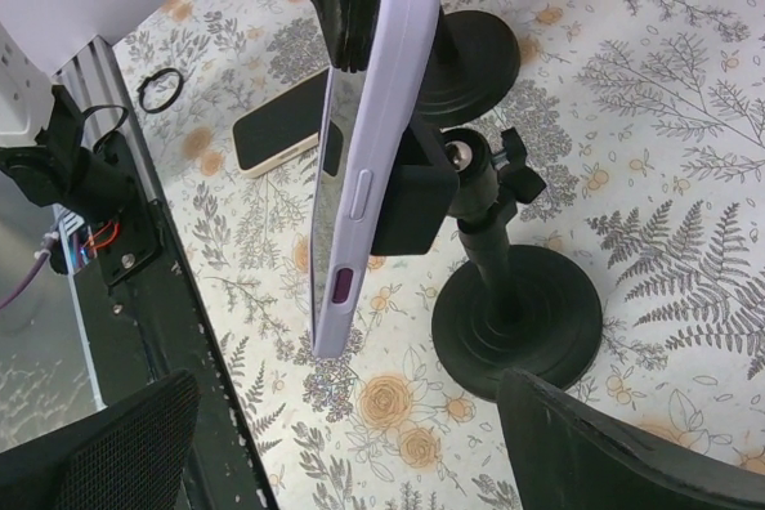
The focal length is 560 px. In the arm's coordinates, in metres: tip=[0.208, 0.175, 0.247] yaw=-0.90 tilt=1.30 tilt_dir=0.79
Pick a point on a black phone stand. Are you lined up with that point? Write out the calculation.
Black phone stand: at (518, 318)
Spot straight below the gripper: (505, 479)
Error right in the image ≈ 0.023 m
Error up in the image ≈ 0.098 m
Image right, in the arm's axes = (cos(yaw), sin(yaw)) = (cos(-0.90), sin(-0.90)) = (0.622, -0.783)
Image up, in the arm's axes = (-sin(yaw), cos(yaw)) = (0.783, 0.622)
Move = error right × image right + error up × image up = 0.023 × (0.622, -0.783) + 0.098 × (0.783, 0.622) = (0.091, 0.043) m
New position = tip + move = (0.208, 0.175) + (0.091, 0.043) = (0.299, 0.218) m
Distance to move = √(0.091² + 0.043²) = 0.101 m
Lined up (within 0.02 m)? 0.101 ≥ 0.02, so no
